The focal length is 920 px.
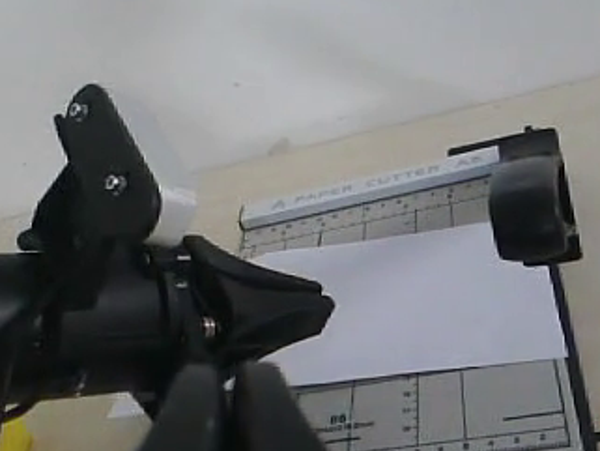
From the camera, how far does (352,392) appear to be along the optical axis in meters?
0.428

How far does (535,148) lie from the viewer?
531 mm

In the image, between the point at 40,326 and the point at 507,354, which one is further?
the point at 507,354

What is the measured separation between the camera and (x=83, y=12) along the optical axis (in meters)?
0.684

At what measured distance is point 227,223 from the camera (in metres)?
0.675

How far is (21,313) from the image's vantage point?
12.87 inches

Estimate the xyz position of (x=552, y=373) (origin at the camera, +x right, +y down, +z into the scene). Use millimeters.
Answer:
(105, 61, 398)

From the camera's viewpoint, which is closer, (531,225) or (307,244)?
(531,225)

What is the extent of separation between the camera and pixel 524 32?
0.651 metres

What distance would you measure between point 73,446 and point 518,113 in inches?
14.67

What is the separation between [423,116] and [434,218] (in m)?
0.196

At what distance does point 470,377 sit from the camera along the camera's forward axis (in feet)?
1.352

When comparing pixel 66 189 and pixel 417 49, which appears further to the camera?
pixel 417 49

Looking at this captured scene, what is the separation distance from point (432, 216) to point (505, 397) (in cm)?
15.0

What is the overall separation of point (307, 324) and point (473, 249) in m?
0.136

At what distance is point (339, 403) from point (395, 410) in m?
0.027

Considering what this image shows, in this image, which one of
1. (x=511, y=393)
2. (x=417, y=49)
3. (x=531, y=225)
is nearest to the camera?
(x=531, y=225)

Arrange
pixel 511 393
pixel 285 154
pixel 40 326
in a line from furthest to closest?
pixel 285 154, pixel 511 393, pixel 40 326

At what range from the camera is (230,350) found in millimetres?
360

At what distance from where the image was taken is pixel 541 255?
0.246 m

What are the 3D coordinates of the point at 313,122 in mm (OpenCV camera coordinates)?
(10, -80, 717)

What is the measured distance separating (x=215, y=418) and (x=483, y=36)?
0.593 m

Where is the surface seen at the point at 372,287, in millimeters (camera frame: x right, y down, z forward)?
(38, 32, 485)
